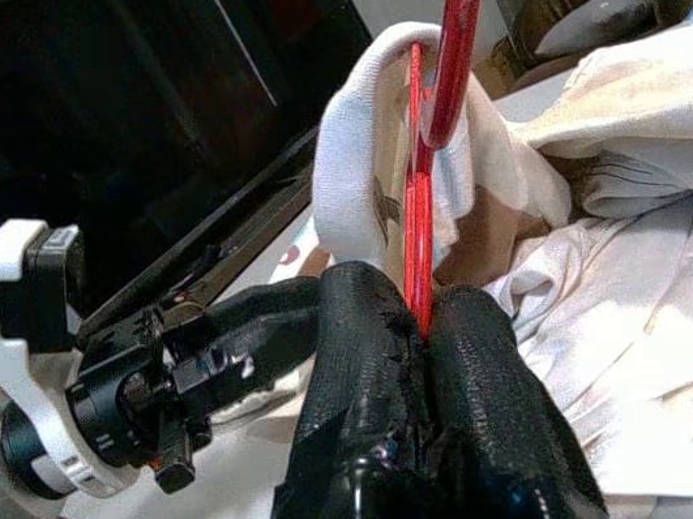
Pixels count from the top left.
Which has the lower depth value, pixel (316,410) or pixel (295,288)?
Answer: pixel (316,410)
Which is the closer of the two, pixel (641,95) or pixel (628,361)?
Answer: pixel (628,361)
From the camera, how far is pixel (543,398)? Give it in m. Leave out the unit.
Answer: 0.065
Quick one: depth of pixel (659,339)? Give it in m. Leave out the unit.
Answer: 0.213
How far apart, point to point, are pixel (488,221) and pixel (316,410)? Give it in m. Leave out the unit.
Answer: 0.228
Estimate the distance that separates pixel (543,398) and pixel (295,288). Give it in m. Leave out the unit.
Answer: 0.189
Camera-to-pixel (488,221) range? Give it in m. Leave out the unit.
Answer: 0.275
